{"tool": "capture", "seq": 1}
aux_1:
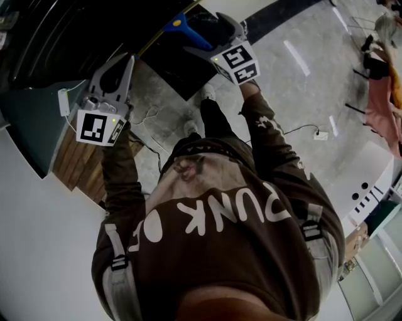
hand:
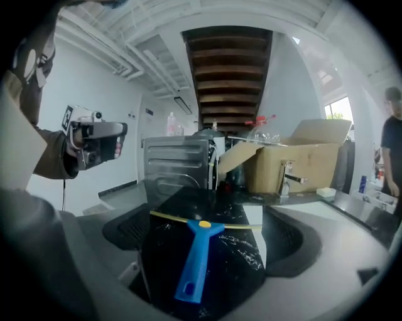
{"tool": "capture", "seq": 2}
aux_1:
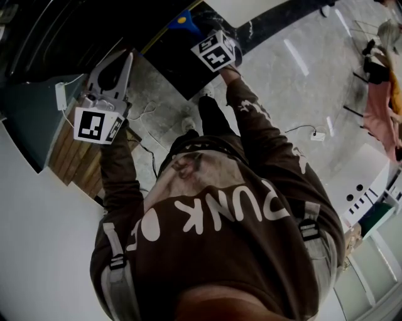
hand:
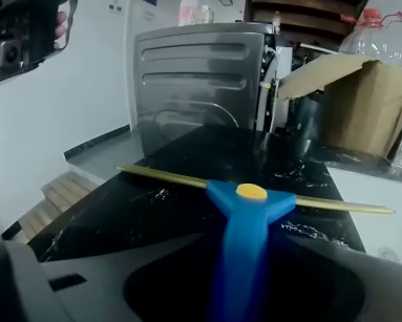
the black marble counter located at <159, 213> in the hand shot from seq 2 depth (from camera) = 15 centimeters
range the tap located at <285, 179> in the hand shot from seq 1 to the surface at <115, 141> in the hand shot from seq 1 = 61 centimeters
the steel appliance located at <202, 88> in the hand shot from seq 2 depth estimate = 51 centimeters
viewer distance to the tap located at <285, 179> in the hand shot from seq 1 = 34 centimeters
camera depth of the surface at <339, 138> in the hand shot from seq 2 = 39 centimeters
